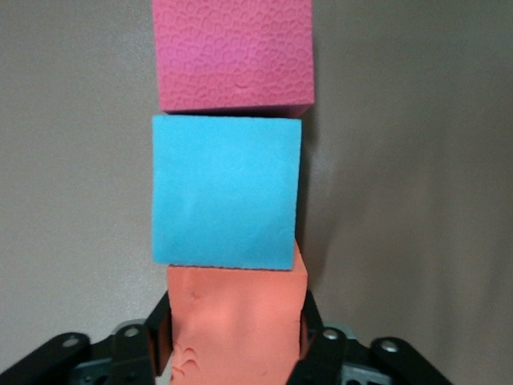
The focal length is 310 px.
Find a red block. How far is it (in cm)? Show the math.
Location: (232, 53)
Endpoints: (156, 58), (313, 58)
Size in the image = 313 - 156 = 157 px
Real size ~ 5.8 cm
Distance from the camera = focal length * real size / size in the image = 310 * 5.8 / 157 = 11.5 cm
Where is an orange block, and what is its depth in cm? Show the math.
Location: (237, 321)
Endpoints: (171, 317), (301, 314)
Size in the image = sqrt((301 - 171)**2 + (317 - 314)**2) = 130 px
Real size ~ 5.4 cm
Distance from the camera = focal length * real size / size in the image = 310 * 5.4 / 130 = 12.9 cm
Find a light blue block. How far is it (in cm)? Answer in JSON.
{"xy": [226, 192], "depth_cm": 12.3}
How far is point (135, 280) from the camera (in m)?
0.189
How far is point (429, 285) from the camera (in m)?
0.197
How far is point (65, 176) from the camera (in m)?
0.177
